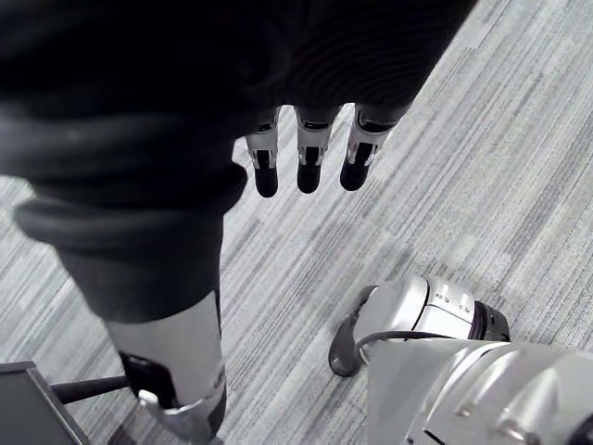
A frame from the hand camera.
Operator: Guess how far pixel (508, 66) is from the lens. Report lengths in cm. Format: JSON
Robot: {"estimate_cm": 58.2}
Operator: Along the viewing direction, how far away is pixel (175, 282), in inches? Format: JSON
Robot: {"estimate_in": 2.7}
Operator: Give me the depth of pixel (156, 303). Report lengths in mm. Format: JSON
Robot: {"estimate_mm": 70}
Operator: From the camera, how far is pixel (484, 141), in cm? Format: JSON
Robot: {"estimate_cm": 56.5}
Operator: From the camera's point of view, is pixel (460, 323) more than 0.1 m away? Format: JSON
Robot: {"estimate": true}
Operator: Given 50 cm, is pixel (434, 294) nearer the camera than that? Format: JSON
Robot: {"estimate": true}
